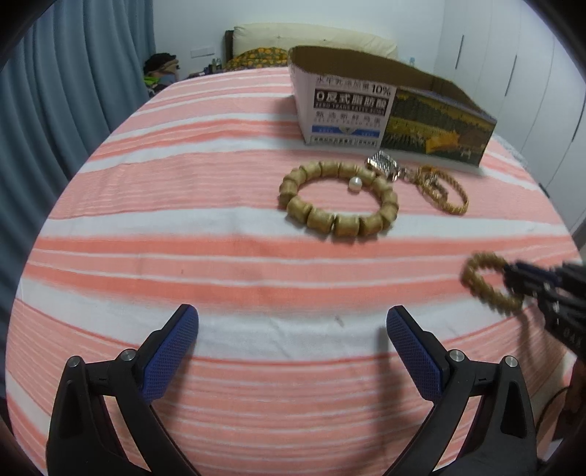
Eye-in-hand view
Question: From the camera's point of view, which is nearer: the surface at <421, 370> or the surface at <247, 166>? Tell me briefly.
Answer: The surface at <421, 370>, it seems.

Question: whether the surface at <154, 162> is farther from the viewer than the surface at <179, 346>
Answer yes or no.
Answer: Yes

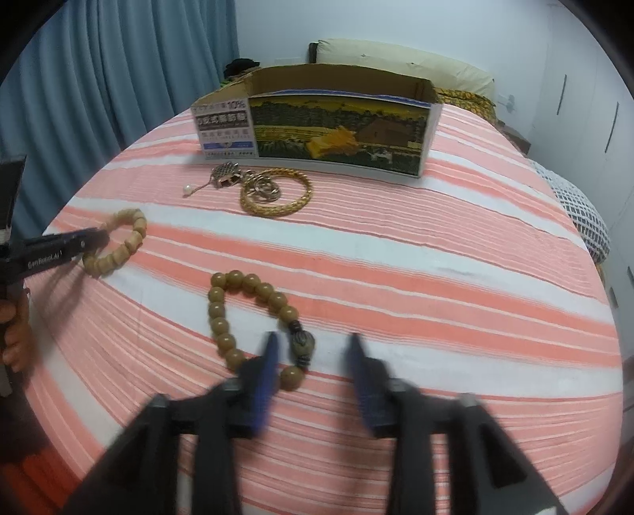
Question: From the camera's point of view, which is nearer: the surface at <224, 179> or the surface at <260, 458>? Tell me briefly.
Answer: The surface at <260, 458>, it seems.

Question: whether the surface at <217, 103> is farther from the viewer than the surface at <418, 332>
Answer yes or no.
Answer: Yes

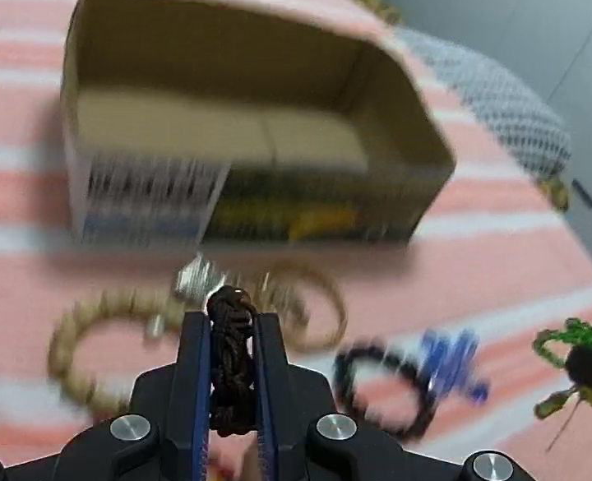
Question: From the camera's point of view, which is nearer: the surface at <45, 56> or the surface at <141, 283>? Tell me briefly.
Answer: The surface at <141, 283>, it seems.

Question: whether the surface at <576, 121> is farther from the viewer than the surface at <452, 305>
Answer yes or no.
Answer: Yes

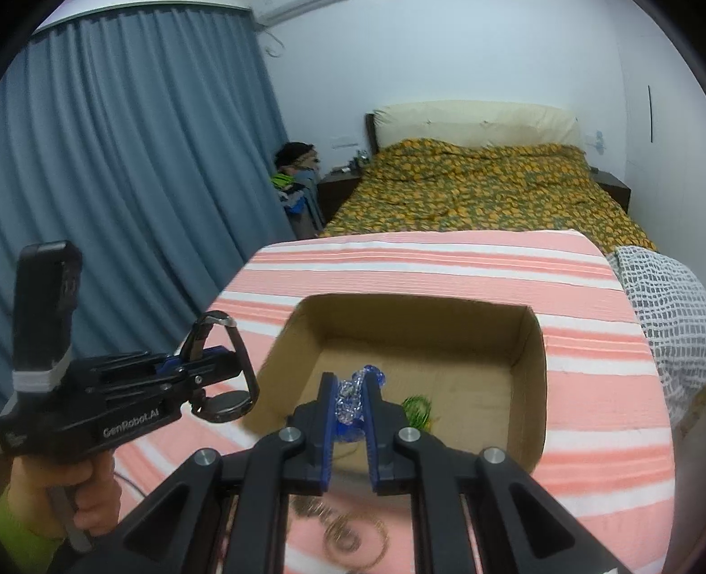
Question: From the camera's point of view, which is nearer: the surface at <269, 229> or the surface at <162, 226>? Tell me briefly.
Answer: The surface at <162, 226>, it seems.

Question: whether the surface at <189, 181> is farther from the viewer than the surface at <395, 119>
Answer yes or no.
Answer: No

